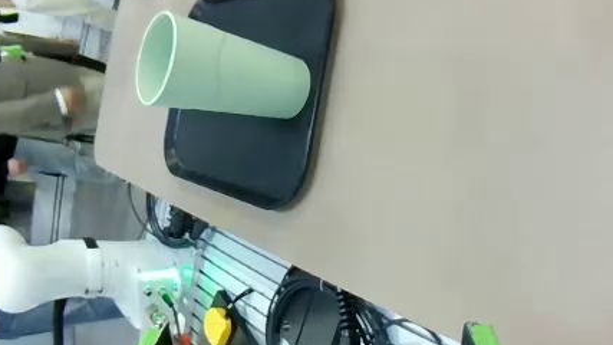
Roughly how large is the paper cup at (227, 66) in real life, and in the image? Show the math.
Physical span ~ 17.3 cm
Edges: (138, 55), (309, 76)
Span in the image = sqrt((309 - 138)**2 + (76 - 55)**2) = 172 px
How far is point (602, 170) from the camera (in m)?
0.298
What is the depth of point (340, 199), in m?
0.483
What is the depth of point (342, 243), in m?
0.479
